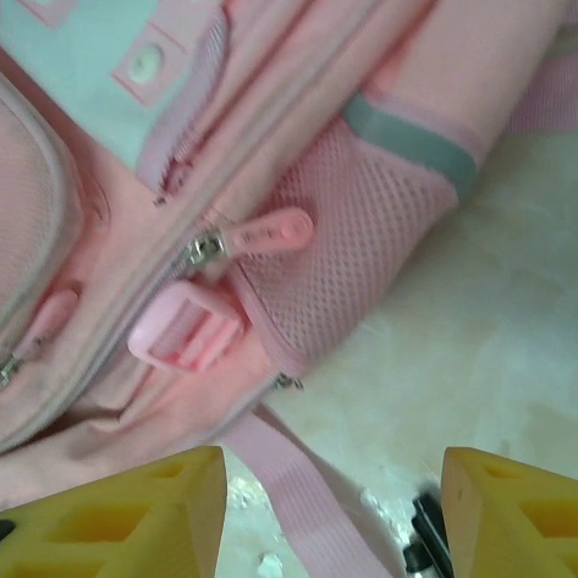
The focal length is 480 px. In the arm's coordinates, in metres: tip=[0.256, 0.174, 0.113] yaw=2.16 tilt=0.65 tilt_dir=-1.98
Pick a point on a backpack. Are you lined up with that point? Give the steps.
Backpack: at (202, 175)
Where the gripper would land if lowered vertically: (432, 400)
Gap right in the picture ≈ -0.062 m
Gap up in the picture ≈ 0.079 m
Picture right, in the arm's axes = (cos(yaw), sin(yaw)) = (cos(2.16), sin(2.16)) = (-0.556, 0.831)
Picture up, in the arm's axes = (-sin(yaw), cos(yaw)) = (-0.831, -0.556)
Move = gap right · picture right + gap up · picture up = -0.062 · (-0.556, 0.831) + 0.079 · (-0.831, -0.556) = (-0.031, -0.095) m
Goal = tip + move = (0.256, 0.174) + (-0.031, -0.095) = (0.225, 0.079) m
Distance to move = √((-0.031)² + (-0.095)²) = 0.100 m
Lined up (within 0.02 m)? 0.100 ≥ 0.02, so no
